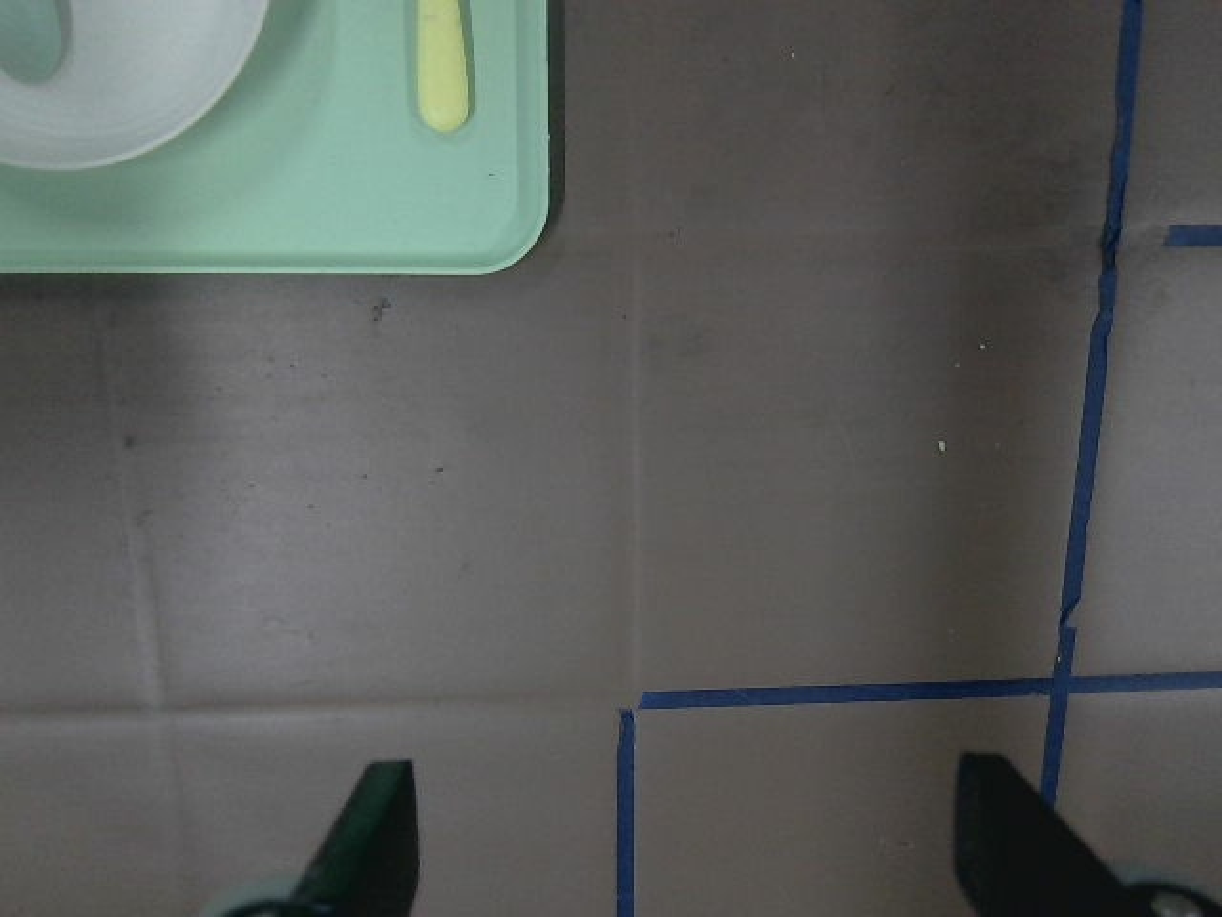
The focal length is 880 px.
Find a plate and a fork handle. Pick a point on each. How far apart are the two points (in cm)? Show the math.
Plate: pixel (136, 86), depth ≈ 39.2 cm
Fork handle: pixel (442, 67), depth ≈ 39.4 cm
Gap in the image plane ≈ 13.6 cm
Depth gap = 39.4 - 39.2 = 0.2 cm
Total distance = √(gap in the image plane² + depth gap²) = √(13.6² + 0.2²) = 13.6 cm
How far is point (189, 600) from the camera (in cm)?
44.9
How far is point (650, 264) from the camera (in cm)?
42.3
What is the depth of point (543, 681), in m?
0.469
